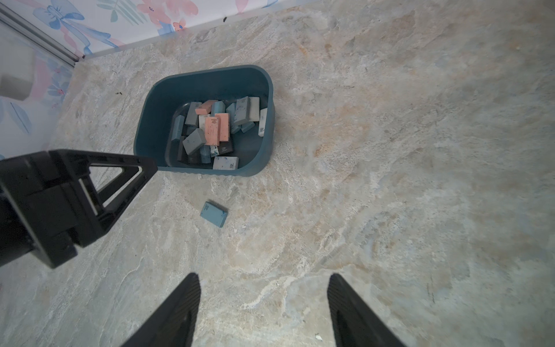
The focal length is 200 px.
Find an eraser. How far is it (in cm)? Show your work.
Pixel: (213, 214)
Edges: (202, 208), (225, 220)
Size in the image = sqrt((225 - 202)^2 + (220 - 208)^2) = 26 px
Real size: about 4.6 cm
Depth = focal length * real size / size in the image = 200 * 4.6 / 26 = 35.4 cm
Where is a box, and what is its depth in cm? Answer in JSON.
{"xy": [150, 119], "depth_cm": 36.3}
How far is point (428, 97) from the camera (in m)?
0.275
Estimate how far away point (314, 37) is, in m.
0.355
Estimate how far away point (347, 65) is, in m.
0.323
